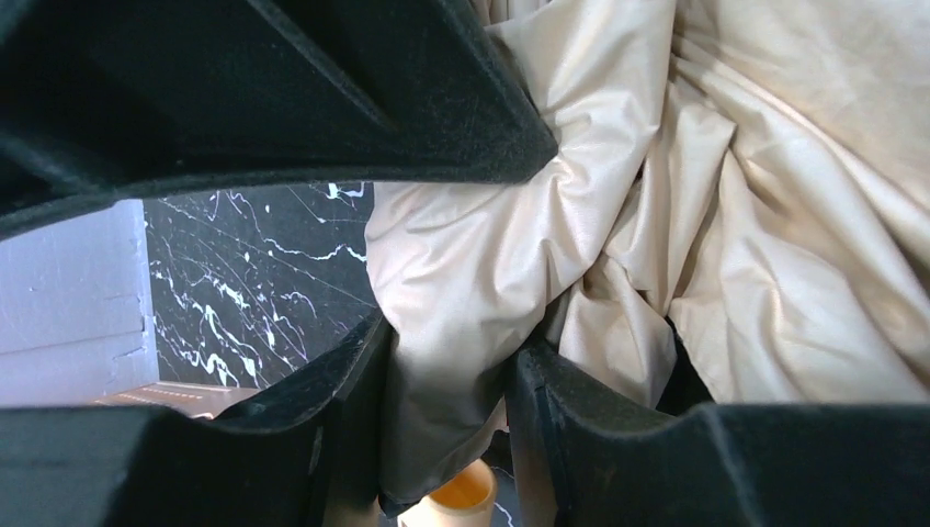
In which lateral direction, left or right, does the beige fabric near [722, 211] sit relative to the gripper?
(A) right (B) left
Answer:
(A)
